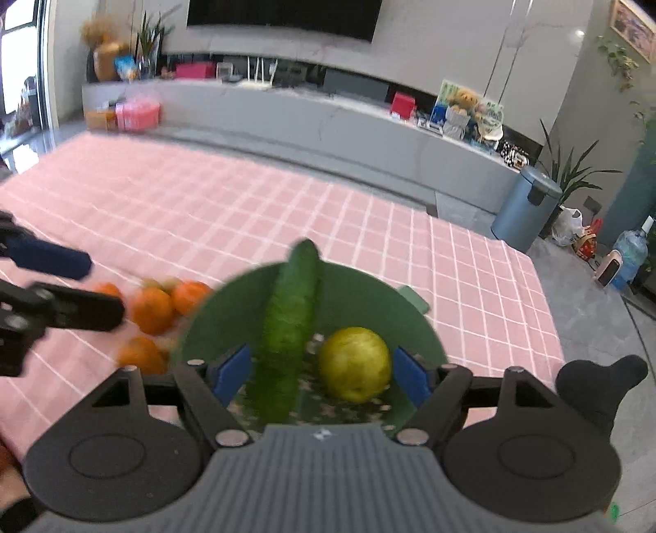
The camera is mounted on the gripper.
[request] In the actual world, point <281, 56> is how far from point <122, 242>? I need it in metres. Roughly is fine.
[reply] 1.78
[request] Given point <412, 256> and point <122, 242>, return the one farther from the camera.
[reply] point <412, 256>
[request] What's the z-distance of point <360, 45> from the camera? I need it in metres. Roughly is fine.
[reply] 1.39
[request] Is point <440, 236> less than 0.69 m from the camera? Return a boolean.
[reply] true
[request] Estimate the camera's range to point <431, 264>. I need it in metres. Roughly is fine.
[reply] 0.43
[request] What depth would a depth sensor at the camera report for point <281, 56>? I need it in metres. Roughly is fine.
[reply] 1.54
